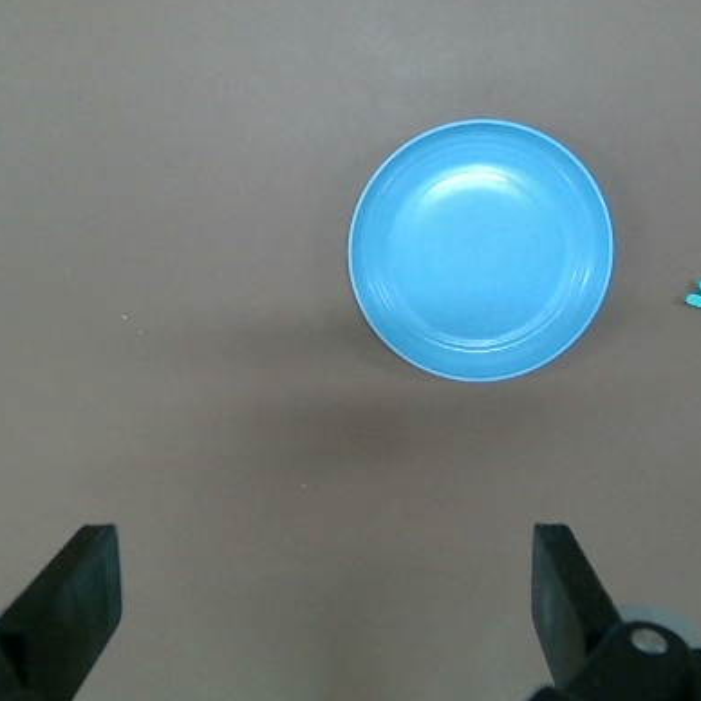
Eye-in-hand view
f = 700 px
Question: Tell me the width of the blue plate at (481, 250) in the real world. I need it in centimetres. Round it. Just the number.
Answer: 20

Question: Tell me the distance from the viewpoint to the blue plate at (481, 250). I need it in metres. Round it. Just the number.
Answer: 0.54

